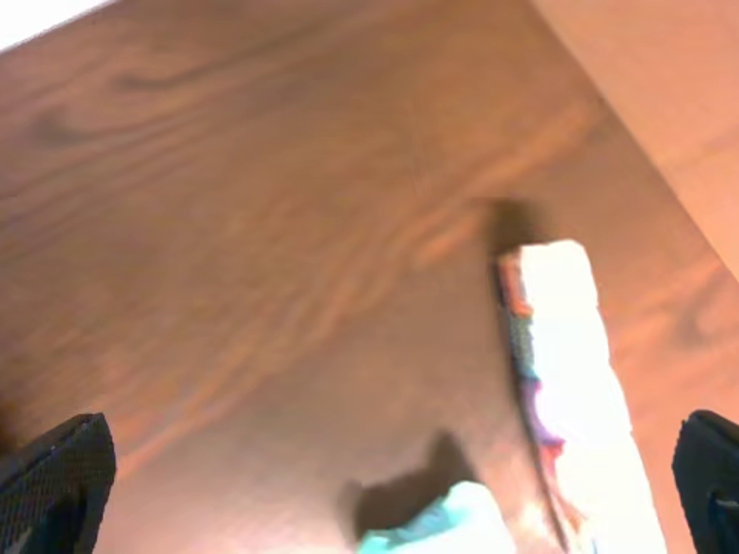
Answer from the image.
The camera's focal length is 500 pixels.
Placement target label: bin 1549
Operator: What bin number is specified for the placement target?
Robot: The placement target is bin 1549.
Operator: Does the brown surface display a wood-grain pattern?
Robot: Yes, the brown surface displays a wood-grain pattern.
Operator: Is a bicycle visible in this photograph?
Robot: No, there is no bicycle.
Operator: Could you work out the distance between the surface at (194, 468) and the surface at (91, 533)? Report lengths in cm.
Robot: 34.4cm
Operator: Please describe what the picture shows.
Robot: The picture is a blurred view of a brown wood-grain surface with a long whitish object with colorful markings along its side, part of a pale teal and white object at the bottom, and dark gripper tips at the lower left and right edges.
